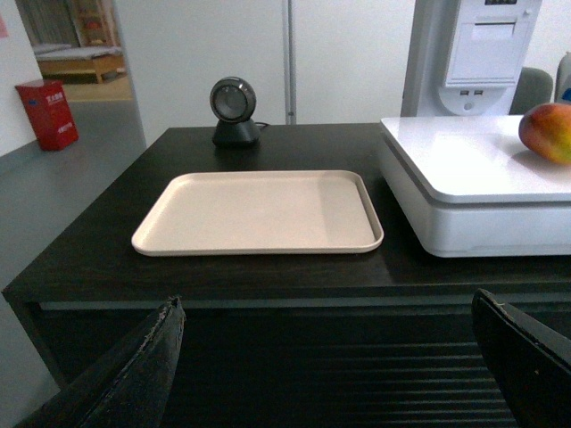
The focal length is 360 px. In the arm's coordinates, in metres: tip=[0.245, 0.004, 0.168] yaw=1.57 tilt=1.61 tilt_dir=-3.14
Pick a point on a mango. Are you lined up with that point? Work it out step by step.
Mango: pixel (548, 132)
Spot straight below the gripper: below the picture
Gap right in the picture: about 0.267 m
Gap up in the picture: about 0.307 m
Picture right, in the arm's axes = (cos(yaw), sin(yaw)) = (cos(1.57), sin(1.57)) = (0.001, 1.000)
Picture up, in the arm's axes = (-sin(yaw), cos(yaw)) = (-1.000, 0.001)
Move = gap right * picture right + gap up * picture up = 0.267 * (0.001, 1.000) + 0.307 * (-1.000, 0.001) = (-0.307, 0.267) m
New position = tip + move = (0.245, 0.004) + (-0.307, 0.267) = (-0.062, 0.271) m
Distance to move = sqrt((-0.307)^2 + 0.267^2) = 0.407 m
Lined up (within 0.02 m)? 0.407 >= 0.02, so no
